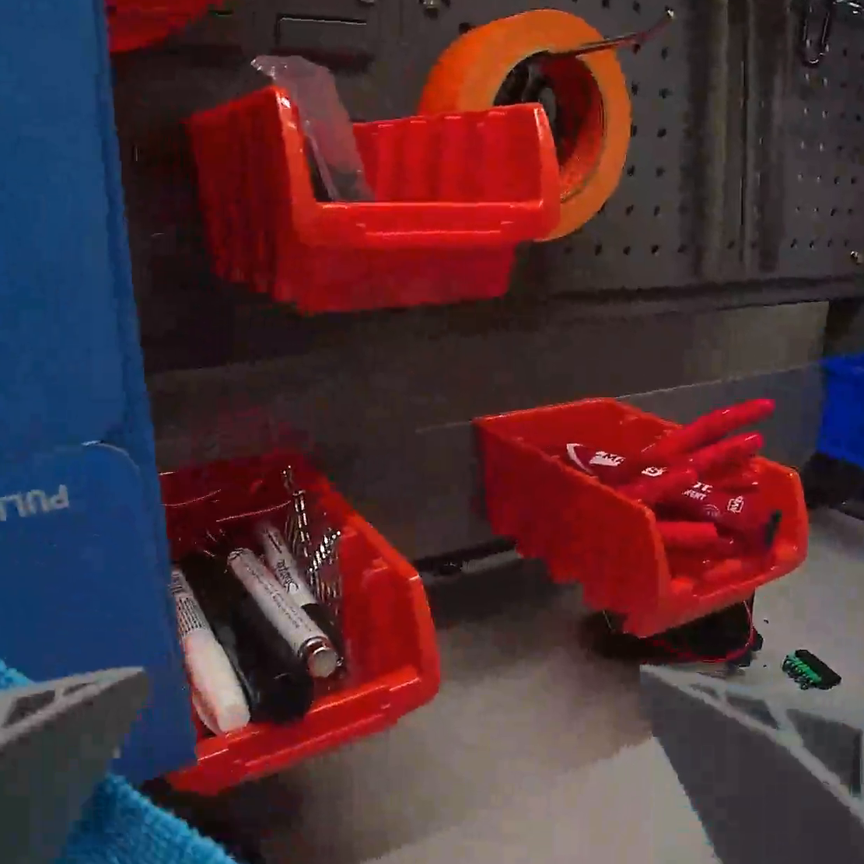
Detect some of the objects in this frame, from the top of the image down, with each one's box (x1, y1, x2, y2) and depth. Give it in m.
- orange tape roll: [418, 10, 632, 240], 0.393 m
- red plastic bin: [187, 87, 560, 313], 0.316 m
- red plastic bin: [475, 399, 808, 637], 0.369 m
- red plastic bin: [160, 453, 440, 795], 0.291 m

